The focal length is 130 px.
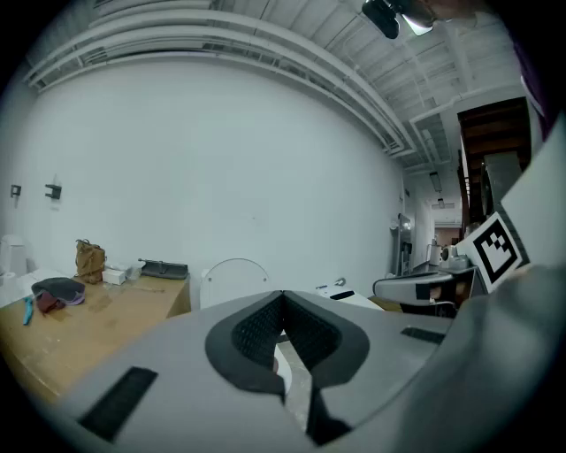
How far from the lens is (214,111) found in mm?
763

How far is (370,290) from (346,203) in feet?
4.077

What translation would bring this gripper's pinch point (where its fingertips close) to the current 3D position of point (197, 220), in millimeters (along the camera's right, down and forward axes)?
(-524, -88, 639)

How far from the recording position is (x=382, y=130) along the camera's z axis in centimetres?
157.4

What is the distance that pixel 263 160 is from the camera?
92.8 centimetres

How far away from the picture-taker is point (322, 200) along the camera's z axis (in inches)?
45.06

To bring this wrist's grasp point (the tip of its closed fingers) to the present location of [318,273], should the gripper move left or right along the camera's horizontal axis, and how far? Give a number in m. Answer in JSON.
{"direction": "right", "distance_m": 0.324}

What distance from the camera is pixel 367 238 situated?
4.747 ft

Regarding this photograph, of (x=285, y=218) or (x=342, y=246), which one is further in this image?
(x=342, y=246)

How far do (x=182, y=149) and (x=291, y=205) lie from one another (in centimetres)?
86.8

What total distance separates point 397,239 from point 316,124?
2.144 metres

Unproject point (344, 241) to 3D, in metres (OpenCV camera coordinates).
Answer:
(0.632, 0.149, 1.261)

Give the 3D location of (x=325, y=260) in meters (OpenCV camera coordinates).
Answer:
(0.394, 0.310, 1.152)

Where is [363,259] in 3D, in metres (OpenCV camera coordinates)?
(0.962, 0.394, 1.408)

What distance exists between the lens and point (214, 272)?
587 millimetres

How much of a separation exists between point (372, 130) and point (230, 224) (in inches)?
88.74

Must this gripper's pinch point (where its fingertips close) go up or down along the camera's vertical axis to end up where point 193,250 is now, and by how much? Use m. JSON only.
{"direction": "down", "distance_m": 0.099}

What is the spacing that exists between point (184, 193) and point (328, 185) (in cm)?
115.7

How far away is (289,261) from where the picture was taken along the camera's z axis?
39.60 inches

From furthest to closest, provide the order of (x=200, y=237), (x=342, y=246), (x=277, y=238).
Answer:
(x=342, y=246), (x=277, y=238), (x=200, y=237)

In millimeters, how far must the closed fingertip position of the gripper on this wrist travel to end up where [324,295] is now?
1026

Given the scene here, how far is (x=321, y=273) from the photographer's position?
113.5 centimetres

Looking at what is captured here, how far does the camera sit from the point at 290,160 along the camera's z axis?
1020 mm

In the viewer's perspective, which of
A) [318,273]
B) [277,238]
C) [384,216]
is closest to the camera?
[277,238]

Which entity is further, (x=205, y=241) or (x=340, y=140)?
(x=340, y=140)

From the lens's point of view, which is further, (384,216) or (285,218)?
(384,216)

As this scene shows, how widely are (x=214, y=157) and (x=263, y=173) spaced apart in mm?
356
